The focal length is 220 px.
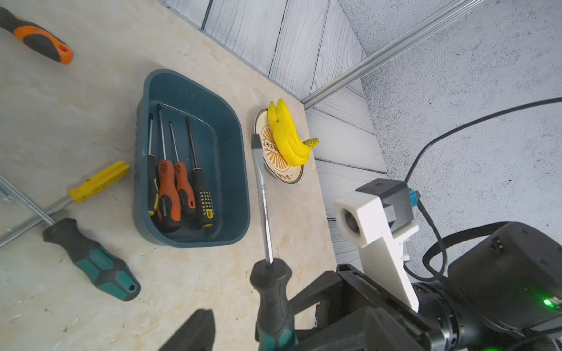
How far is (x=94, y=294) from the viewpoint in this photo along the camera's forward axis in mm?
238

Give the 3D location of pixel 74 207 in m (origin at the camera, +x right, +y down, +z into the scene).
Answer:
(-0.234, 0.035, 0.249)

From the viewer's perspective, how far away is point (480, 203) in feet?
1.883

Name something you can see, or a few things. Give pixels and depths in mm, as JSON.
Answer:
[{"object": "storage box", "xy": [139, 145], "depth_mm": 281}]

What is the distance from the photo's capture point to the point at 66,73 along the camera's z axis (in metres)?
0.286

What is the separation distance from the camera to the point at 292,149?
22.77 inches

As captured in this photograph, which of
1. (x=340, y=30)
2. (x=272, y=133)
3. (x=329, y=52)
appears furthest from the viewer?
(x=329, y=52)

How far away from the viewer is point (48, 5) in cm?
29.4

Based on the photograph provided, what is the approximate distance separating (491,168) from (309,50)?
590 mm

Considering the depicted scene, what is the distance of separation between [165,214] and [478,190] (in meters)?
0.743

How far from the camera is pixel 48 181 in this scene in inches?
9.45

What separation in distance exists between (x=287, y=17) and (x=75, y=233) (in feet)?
2.011

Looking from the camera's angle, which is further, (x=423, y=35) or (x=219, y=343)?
(x=423, y=35)

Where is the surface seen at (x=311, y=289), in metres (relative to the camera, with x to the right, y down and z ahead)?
(0.025, 0.086, 0.170)

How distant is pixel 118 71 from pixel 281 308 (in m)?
0.387

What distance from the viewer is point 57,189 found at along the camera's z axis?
24.4 centimetres

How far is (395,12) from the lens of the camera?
0.625 metres

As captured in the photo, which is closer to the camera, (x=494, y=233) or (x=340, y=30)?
(x=494, y=233)
